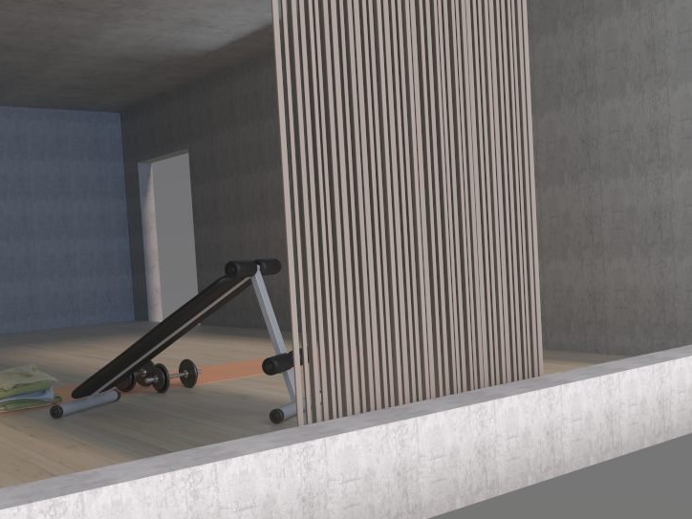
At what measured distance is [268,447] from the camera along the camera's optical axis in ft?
7.22

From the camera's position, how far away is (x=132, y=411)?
4.37 meters

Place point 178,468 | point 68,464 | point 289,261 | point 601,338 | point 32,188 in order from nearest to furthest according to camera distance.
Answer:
point 178,468 → point 289,261 → point 68,464 → point 601,338 → point 32,188

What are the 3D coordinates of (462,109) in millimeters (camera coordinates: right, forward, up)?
(398, 2921, 513)

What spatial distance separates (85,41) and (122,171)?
3.83 m

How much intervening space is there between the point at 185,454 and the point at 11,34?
20.4 ft

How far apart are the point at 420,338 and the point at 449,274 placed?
242 millimetres

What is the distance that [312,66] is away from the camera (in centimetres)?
255

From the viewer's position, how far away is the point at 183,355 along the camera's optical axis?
22.5 ft

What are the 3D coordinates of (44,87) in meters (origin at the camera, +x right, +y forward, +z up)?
(-3.34, 9.58, 1.90)

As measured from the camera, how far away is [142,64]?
344 inches

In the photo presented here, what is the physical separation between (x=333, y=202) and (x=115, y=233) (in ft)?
30.3

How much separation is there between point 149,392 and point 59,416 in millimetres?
762

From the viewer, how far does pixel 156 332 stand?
162 inches

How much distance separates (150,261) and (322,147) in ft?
29.3

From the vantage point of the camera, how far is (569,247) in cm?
564

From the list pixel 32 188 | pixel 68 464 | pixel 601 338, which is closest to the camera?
pixel 68 464

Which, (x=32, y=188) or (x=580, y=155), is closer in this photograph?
(x=580, y=155)

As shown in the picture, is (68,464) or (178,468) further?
(68,464)

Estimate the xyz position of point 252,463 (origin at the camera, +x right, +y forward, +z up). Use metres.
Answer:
(-0.24, 2.15, -0.52)

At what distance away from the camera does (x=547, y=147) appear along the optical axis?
5.75m

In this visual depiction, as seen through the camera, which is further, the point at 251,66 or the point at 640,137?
the point at 251,66

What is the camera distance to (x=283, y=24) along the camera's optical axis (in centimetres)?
250
